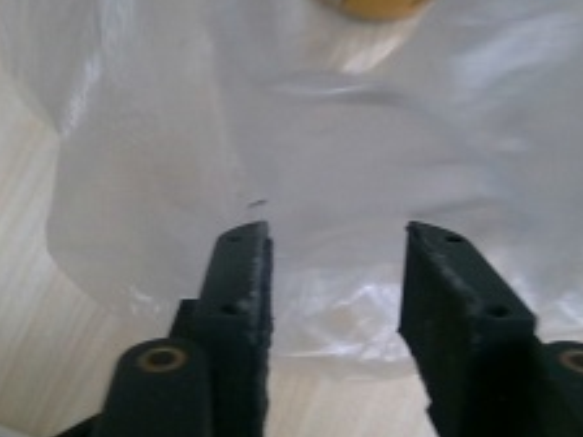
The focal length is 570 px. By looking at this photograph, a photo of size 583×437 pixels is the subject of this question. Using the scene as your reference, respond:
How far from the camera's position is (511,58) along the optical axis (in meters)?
0.201

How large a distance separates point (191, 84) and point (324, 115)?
0.158 ft

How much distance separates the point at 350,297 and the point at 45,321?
0.108m

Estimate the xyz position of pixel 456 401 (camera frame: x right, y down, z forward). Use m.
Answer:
(0.023, 0.026, 0.079)

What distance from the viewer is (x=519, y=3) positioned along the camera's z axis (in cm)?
20.2

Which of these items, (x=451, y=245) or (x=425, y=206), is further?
(x=425, y=206)

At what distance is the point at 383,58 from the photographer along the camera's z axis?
0.202 meters

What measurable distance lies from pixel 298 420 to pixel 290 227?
0.069 metres

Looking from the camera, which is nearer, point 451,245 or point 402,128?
point 451,245

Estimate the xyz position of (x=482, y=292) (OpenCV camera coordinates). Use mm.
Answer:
(27, 11, 81)

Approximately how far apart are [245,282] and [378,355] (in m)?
0.124

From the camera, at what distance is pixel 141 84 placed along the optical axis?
0.658 ft

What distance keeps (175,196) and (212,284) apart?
0.390ft

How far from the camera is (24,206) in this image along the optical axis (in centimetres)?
20.1

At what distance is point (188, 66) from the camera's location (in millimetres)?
201

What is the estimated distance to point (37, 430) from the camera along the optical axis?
0.197 m

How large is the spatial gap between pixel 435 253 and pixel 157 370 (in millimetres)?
50

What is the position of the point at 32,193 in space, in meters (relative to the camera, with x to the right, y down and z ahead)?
(-0.092, -0.009, 0.201)

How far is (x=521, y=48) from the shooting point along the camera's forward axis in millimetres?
201

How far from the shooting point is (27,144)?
0.202 metres
